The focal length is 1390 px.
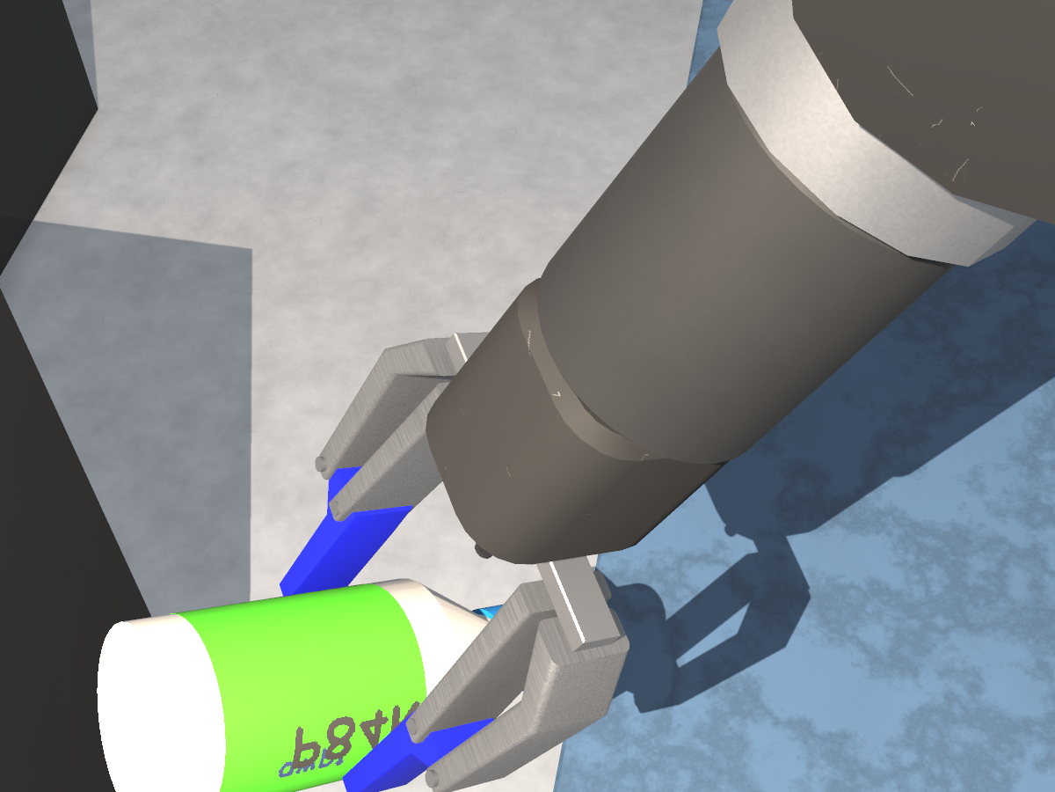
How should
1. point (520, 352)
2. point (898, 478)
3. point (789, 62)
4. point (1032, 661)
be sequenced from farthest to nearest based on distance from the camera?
point (898, 478)
point (1032, 661)
point (520, 352)
point (789, 62)

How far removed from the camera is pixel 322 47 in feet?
8.30

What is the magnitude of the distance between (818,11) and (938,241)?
5.0cm

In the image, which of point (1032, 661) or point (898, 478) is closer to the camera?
point (1032, 661)

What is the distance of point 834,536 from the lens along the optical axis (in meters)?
0.76

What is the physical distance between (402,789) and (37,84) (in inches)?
50.49

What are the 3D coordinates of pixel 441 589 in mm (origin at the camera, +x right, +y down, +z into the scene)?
(-112, 253, 1818)

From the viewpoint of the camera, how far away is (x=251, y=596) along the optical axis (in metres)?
1.82

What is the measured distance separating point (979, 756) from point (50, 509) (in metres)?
0.67

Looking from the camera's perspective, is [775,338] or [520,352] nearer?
[775,338]

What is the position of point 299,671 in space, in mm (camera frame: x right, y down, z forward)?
(-65, 79, 398)

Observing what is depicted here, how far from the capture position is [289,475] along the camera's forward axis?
6.350ft

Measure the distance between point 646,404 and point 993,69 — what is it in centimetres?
10.2

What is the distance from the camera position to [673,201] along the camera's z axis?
0.26 meters

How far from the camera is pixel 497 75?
2.47 m

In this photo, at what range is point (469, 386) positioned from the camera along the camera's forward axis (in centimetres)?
31.8

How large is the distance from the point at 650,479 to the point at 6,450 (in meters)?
0.74

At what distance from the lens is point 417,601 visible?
0.43 meters

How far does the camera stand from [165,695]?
37.4cm

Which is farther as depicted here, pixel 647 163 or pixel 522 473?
pixel 522 473

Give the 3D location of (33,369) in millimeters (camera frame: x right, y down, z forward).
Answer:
(-341, -19, 960)

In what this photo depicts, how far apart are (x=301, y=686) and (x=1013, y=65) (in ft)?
0.89

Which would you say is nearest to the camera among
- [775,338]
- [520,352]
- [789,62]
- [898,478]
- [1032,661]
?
[789,62]
